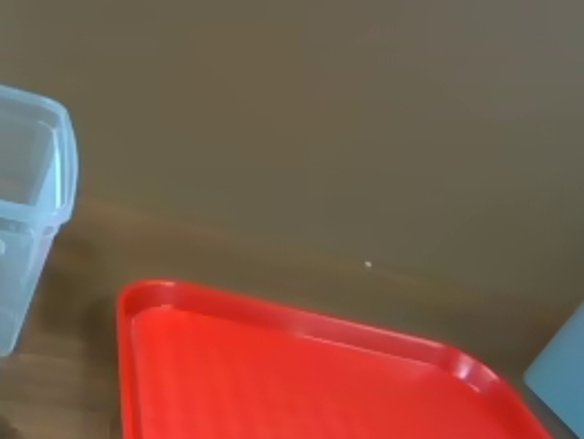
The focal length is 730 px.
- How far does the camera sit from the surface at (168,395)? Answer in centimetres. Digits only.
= 40.3
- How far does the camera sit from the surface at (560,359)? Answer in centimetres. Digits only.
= 59.8
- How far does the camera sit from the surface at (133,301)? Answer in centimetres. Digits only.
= 46.4
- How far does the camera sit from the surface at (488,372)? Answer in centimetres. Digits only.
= 56.2
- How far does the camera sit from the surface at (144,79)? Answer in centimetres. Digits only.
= 57.8
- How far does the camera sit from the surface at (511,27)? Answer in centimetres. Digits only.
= 65.3
